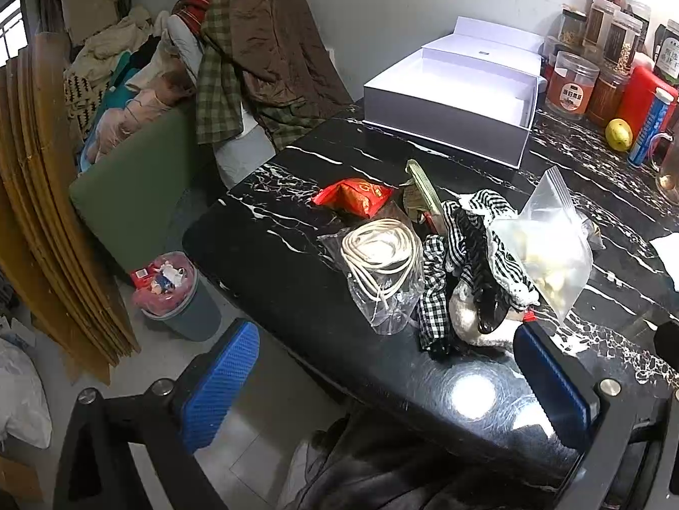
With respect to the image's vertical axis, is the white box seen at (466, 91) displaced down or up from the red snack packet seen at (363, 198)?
up
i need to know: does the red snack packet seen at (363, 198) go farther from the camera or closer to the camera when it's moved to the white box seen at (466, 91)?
farther
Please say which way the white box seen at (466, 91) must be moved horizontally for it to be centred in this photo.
left
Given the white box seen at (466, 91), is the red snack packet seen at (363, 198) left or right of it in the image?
left
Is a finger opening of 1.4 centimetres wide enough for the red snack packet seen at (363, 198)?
no
